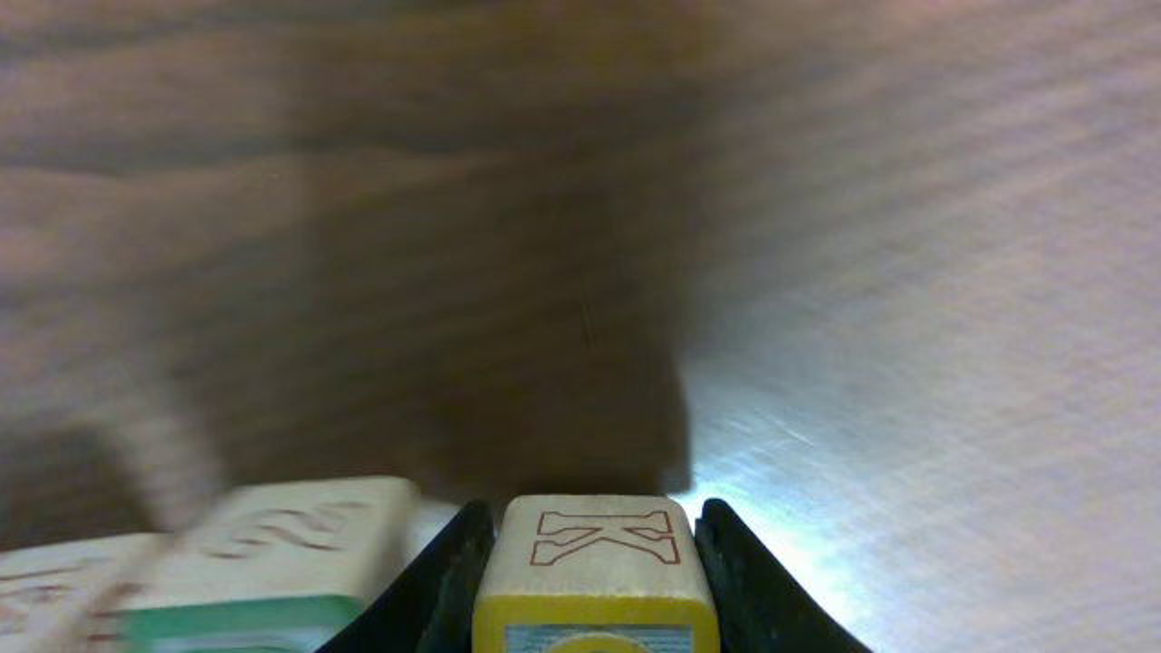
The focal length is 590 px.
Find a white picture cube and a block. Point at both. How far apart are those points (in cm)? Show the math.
White picture cube: at (66, 581), depth ≈ 8.7 cm
Block: at (594, 586), depth ≈ 7.5 cm
Offset across the image ≈ 7.8 cm
Depth offset = 8.7 - 7.5 = 1.2 cm
Distance = sqrt(offset across the image^2 + depth offset^2) = sqrt(7.8^2 + 1.2^2) = 7.9 cm
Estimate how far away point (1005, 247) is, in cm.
9.7
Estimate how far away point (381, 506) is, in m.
0.09
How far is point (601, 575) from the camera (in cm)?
7.7
